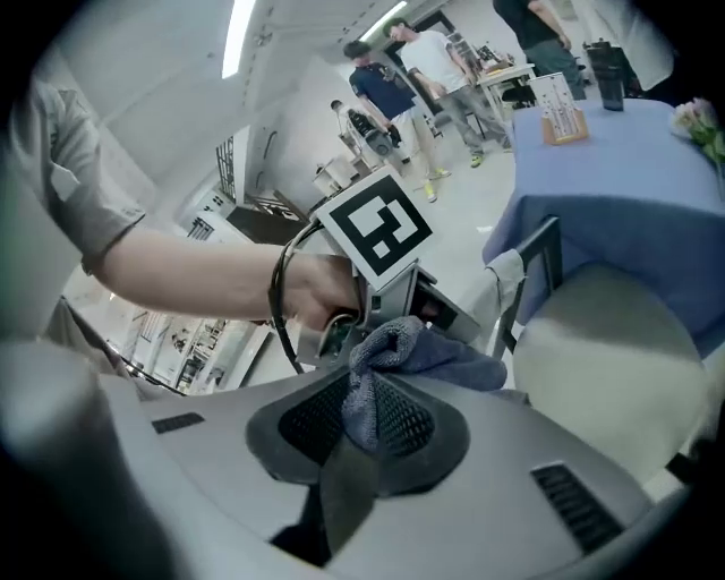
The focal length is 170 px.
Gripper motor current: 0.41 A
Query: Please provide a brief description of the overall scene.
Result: The photo shows a bright indoor room through a wide-angle lens, with a gripper holding a bluish-grey cloth in the foreground and a person's arm reaching in from the left. A table with a blue covering and a chair are on the right. Several people are standing in the background.
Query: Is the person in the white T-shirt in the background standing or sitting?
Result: Standing
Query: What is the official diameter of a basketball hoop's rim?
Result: The official inner diameter of a basketball rim is 18 inches, or about 46 centimetres.
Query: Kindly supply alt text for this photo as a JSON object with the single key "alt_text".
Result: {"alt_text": "Wide-angle view of a gripper grasping a bluish-grey cloth beside a black-and-white square marker, with a blue-covered table and people in the background."}
Query: Camera-to-surface at column 503, row 351 range? A rough figure will do. Answer in a sentence.
Result: From the viewpoint of this photo, the surface at column 503, row 351 is 37 centimeters away.
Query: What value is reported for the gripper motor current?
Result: 0.41 A
Query: Check whether the surface at column 449, row 160 lies at a greater depth than the surface at column 446, row 202. Answer yes or no.
Result: Yes.
Query: The surface at column 320, row 297 vs the cloth at column 397, row 351: is the first one farther from the camera? Answer yes or no.
Result: Yes.
Query: What's the depth to the surface at column 433, row 259? A rough figure will do. Answer in a sentence.
Result: The camera sees the surface at column 433, row 259 at a depth of 117 centimeters.
